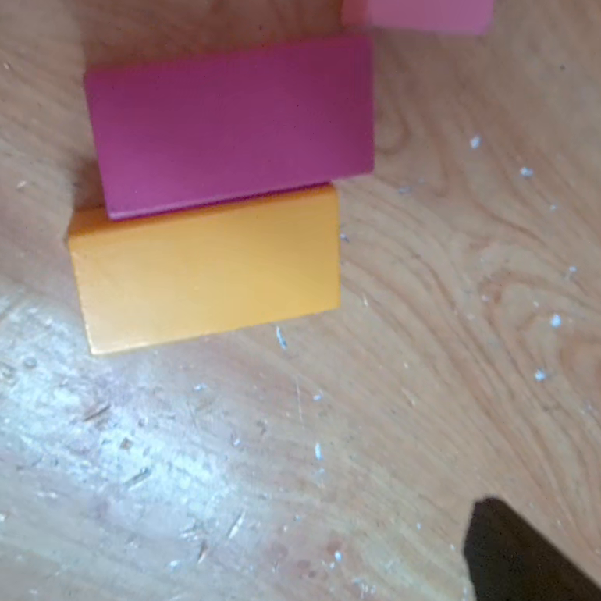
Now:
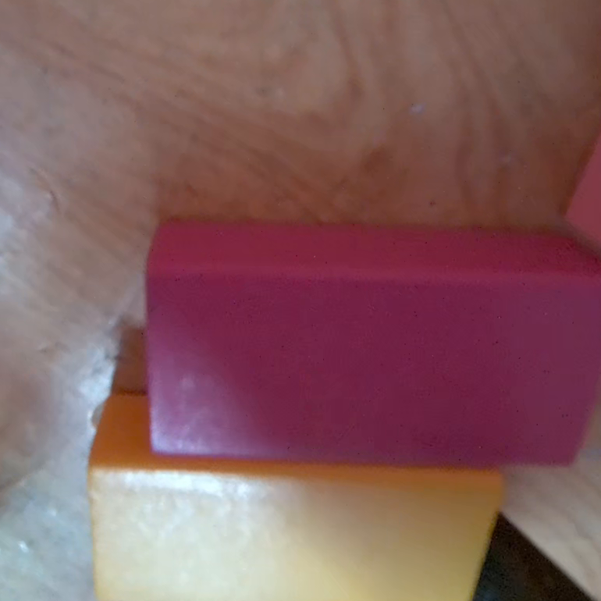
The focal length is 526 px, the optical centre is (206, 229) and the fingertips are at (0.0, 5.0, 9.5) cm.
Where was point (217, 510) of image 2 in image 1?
[162, 257]
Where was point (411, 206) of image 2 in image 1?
[248, 32]
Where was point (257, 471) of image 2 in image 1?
[183, 220]
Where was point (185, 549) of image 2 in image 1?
[146, 294]
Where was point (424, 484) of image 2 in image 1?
[288, 204]
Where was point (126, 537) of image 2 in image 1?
[104, 297]
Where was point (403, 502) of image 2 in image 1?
[278, 219]
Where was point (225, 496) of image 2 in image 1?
[166, 244]
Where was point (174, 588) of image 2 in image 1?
[143, 329]
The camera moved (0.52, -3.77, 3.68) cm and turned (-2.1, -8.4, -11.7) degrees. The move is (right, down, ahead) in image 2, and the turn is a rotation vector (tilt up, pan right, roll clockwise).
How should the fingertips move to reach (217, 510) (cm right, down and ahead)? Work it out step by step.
Match in image 1: (162, 257)
Lens distortion: small
With the camera's turn undone = (162, 257) rotated by (2.1, 8.4, 11.7) degrees = (236, 236)
Disparity in y = 236 - 510 = -274 px
Pixels from centre = 236 - 229 = 7 px
Depth = (focal length * move down - pixels from centre * move ahead) / disparity = (526 * (-3.77) - 7 * 3.68) / (-274) = (-1983.02 - 25.76) / (-274) = -2008.78 / (-274) = 7.3 cm
Right of the camera: about 0.2 cm
Down from the camera: about 3.7 cm
Offset = (right, down, depth) - fingertips = (0.2, 3.7, 7.3) - (0.0, 5.0, 9.5) = (0.2, -1.3, -2.2) cm
Between the fingers? no
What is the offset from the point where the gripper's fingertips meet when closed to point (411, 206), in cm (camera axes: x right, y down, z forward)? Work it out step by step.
Match in image 1: (248, 32)
Lens distortion: small, but non-square pixels can throw off triangulation
Depth by eye: about 7.6 cm
Right of the camera = (x - centre x) * depth / focal length = (411 - 206) * 7.6 / 526 = 3.0 cm
Down from the camera = (y - centre y) * depth / focal length = (206 - 229) * 7.6 / 526 = -0.3 cm
Offset = (right, down, depth) - fingertips = (3.0, -0.3, 7.6) - (0.0, 5.0, 9.5) = (3.0, -5.3, -1.9) cm
Between the fingers? no
